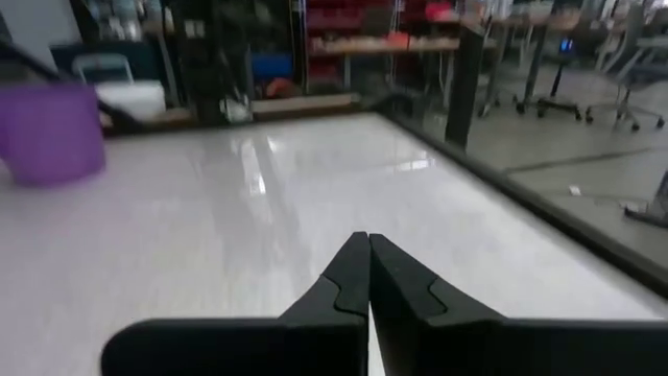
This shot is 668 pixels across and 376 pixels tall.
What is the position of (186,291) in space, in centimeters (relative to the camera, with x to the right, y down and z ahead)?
(-12.7, 8.7, 28.9)

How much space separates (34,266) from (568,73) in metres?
4.618

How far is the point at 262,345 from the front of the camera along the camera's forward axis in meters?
0.036

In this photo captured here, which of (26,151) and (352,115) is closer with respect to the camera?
(26,151)

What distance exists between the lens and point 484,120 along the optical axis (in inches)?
140.54

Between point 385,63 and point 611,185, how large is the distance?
2.599m

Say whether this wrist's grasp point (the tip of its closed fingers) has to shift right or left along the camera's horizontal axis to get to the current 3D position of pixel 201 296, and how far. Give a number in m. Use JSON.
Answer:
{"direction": "left", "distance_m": 0.122}

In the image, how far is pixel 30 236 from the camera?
1.159ft

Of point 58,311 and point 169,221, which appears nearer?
point 58,311

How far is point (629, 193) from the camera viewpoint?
217.9 cm

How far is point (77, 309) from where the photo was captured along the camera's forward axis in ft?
0.884

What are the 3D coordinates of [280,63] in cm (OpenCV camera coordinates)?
(-54.5, -125.9, 337.8)

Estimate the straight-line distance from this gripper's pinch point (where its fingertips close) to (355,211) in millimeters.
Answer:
297

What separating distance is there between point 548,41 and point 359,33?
1.975 metres

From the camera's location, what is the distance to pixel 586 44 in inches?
136.16

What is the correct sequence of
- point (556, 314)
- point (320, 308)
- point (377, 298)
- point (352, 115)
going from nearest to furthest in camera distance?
point (320, 308) < point (377, 298) < point (556, 314) < point (352, 115)

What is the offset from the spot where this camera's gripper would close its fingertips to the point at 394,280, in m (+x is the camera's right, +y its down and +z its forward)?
(0.002, 0.001, -0.035)

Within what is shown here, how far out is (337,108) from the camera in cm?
75.2

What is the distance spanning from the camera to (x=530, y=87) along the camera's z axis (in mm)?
3738

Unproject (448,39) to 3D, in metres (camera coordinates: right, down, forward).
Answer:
(1.159, -1.538, 3.457)

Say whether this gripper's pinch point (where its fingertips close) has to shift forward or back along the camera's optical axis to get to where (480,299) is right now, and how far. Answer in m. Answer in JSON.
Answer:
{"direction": "forward", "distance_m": 0.172}

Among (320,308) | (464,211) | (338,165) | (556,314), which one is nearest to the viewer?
(320,308)

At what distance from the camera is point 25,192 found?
0.437m

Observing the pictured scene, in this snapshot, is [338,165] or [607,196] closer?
[338,165]

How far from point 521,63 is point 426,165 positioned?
390.5 cm

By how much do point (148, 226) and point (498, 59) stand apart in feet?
12.971

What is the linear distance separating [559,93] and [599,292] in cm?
428.6
